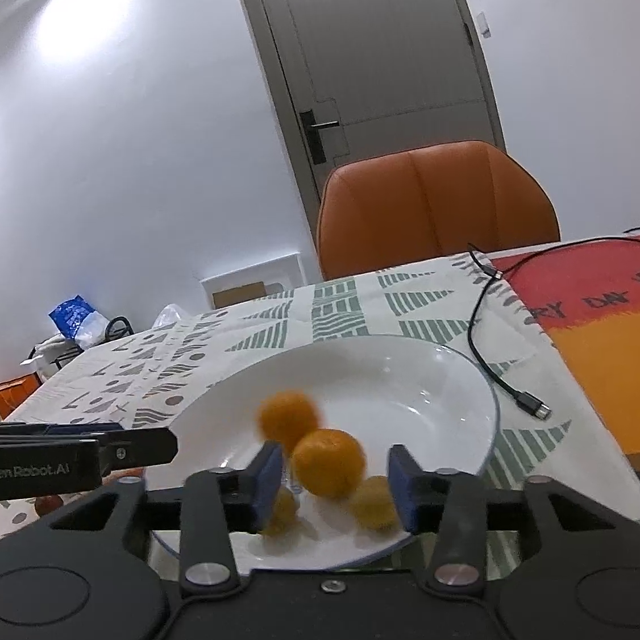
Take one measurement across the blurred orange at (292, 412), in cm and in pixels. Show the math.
Real size ≈ 3.9 cm
Edges: (262, 439), (310, 398)
Size in pixels = √((310 − 262)² + (439 − 398)²) = 63 px
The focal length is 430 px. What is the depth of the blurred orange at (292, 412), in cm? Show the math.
Distance from the camera = focal length × real size / size in pixels = 430 × 3.9 / 63 = 26.6 cm
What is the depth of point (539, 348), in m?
0.284
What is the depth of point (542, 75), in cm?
98.6
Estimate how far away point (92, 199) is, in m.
1.689
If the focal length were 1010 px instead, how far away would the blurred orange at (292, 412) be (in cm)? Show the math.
Distance from the camera = focal length × real size / size in pixels = 1010 × 3.9 / 63 = 62.5 cm
